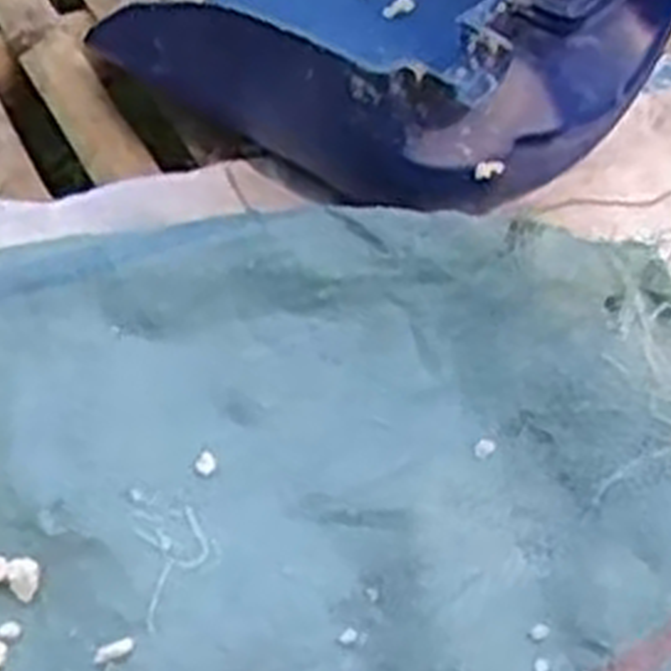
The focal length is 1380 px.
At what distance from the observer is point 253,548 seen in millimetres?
664

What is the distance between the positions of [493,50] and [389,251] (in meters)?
0.120

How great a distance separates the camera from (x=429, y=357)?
0.728 m

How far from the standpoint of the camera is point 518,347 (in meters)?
0.722

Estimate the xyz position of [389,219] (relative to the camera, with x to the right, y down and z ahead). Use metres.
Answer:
(0.029, -0.063, 0.743)

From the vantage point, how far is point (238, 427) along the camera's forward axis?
0.708 m

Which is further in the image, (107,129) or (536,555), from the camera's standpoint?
(107,129)

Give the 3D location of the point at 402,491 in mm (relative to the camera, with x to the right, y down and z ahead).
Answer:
(33, 75, 686)

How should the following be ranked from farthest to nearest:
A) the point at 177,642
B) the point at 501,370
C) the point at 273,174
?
1. the point at 273,174
2. the point at 501,370
3. the point at 177,642

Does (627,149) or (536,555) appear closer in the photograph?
(536,555)

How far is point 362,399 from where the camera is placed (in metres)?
0.721

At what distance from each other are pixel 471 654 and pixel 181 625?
13.0cm

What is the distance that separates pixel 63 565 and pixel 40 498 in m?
0.038

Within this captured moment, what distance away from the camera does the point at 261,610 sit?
2.118ft

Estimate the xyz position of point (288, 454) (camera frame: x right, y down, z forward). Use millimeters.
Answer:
(-24, 58, 701)

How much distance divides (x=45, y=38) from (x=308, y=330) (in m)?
0.350

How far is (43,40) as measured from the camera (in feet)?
3.111

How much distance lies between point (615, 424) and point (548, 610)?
3.97 inches

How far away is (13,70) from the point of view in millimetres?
940

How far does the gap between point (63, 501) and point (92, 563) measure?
3.8cm

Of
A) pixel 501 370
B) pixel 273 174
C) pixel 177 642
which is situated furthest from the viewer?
pixel 273 174

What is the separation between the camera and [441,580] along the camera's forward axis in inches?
25.94

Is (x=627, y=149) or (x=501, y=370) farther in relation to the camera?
(x=627, y=149)
